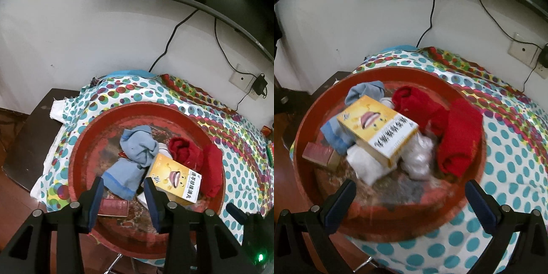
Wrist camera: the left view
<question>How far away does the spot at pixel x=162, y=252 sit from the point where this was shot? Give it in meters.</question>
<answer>It's about 0.144 m away.</answer>
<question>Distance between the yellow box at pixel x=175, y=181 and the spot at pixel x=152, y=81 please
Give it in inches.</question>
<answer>12.6 in</answer>
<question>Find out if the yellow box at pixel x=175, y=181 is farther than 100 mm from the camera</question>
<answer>yes</answer>
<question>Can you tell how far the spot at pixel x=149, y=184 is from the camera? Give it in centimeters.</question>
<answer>The camera is 10.4 cm from the spot at pixel x=149, y=184.</answer>
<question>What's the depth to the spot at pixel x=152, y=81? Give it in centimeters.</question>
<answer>The depth is 38.5 cm.</answer>
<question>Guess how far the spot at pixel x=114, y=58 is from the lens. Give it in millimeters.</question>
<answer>Roughly 405 mm from the viewpoint.</answer>
